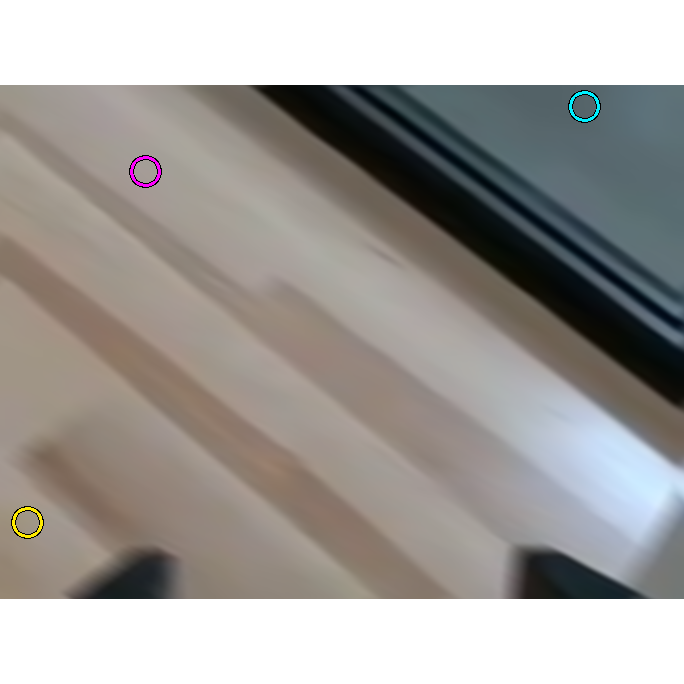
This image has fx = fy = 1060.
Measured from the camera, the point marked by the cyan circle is 224 cm away.
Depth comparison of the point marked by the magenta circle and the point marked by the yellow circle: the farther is the point marked by the magenta circle.
